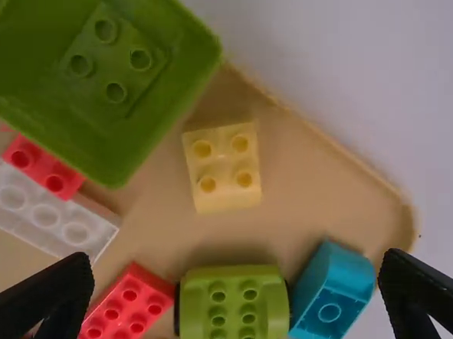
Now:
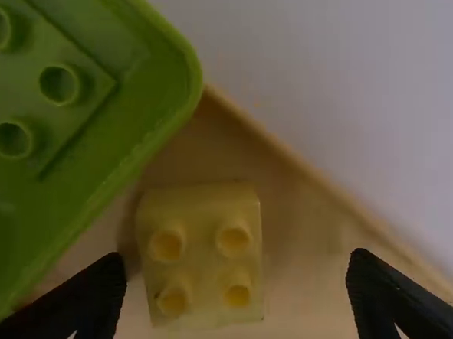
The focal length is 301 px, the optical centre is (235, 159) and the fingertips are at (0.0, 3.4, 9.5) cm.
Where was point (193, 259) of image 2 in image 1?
[218, 160]
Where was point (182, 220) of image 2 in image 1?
[211, 136]
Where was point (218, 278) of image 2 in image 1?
[232, 169]
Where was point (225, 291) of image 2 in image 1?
[237, 177]
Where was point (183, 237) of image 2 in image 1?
[212, 144]
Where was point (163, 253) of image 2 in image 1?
[200, 154]
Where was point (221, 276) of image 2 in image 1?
[234, 167]
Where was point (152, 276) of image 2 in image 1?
[194, 169]
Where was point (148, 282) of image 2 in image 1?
[192, 175]
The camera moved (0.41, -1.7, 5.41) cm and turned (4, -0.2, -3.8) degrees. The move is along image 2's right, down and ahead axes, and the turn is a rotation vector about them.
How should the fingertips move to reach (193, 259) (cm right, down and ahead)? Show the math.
Match in image 1: (218, 160)
Lens distortion: small
Corrected for the turn = (218, 160) rotated by (-4, 0.2, 3.8) degrees = (218, 180)
Disparity in y = 180 - 259 = -79 px
Pixels from centre = 180 - 159 = 21 px
Depth = (focal length · move down - pixels from centre · move ahead) / disparity = (301 · (-1.7) - 21 · 5.41) / (-79) = (-511.7 - 113.61) / (-79) = -625.31 / (-79) = 7.9 cm
Right of the camera = (x - centre x) · depth / focal length = (193 - 235) · 7.9 / 301 = -1.1 cm
Down from the camera = (y - centre y) · depth / focal length = (259 - 159) · 7.9 / 301 = 2.6 cm
From the fingertips = (right, down, depth) - fingertips = (-1.1, 2.6, 7.9) - (0.0, 3.4, 9.5) = (-1.1, -0.8, -1.6) cm
Between the fingers? maybe
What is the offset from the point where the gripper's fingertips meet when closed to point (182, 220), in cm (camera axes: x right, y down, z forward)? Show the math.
Match in image 1: (211, 136)
Lens distortion: small
Corrected for the turn = (211, 136) rotated by (-4, 0.2, 3.8) degrees = (213, 156)
Disparity in y = 156 - 220 = -64 px
Pixels from centre = 156 - 159 = -3 px
Depth = (focal length · move down - pixels from centre · move ahead) / disparity = (301 · (-1.7) - (-3) · 5.41) / (-64) = (-511.7 - (-16.23)) / (-64) = -495.47 / (-64) = 7.7 cm
Right of the camera = (x - centre x) · depth / focal length = (182 - 235) · 7.7 / 301 = -1.4 cm
Down from the camera = (y - centre y) · depth / focal length = (220 - 159) · 7.7 / 301 = 1.6 cm
From the fingertips = (right, down, depth) - fingertips = (-1.4, 1.6, 7.7) - (0.0, 3.4, 9.5) = (-1.4, -1.8, -1.8) cm
Between the fingers? no
